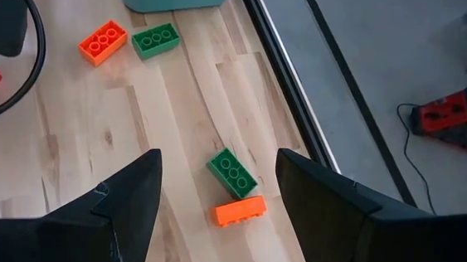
Along the tool axis, the orange block near (240, 211) sits beyond the tool tip by 170 mm.
From the fingertips, the distance to the green block near (232, 173) comes to 254 mm.
Relative to the end effector, the orange block near (240, 211) falls on the right.
The TCP, moving up or down in the tool frame to center on the orange block near (240, 211), needs to go 166 mm down.
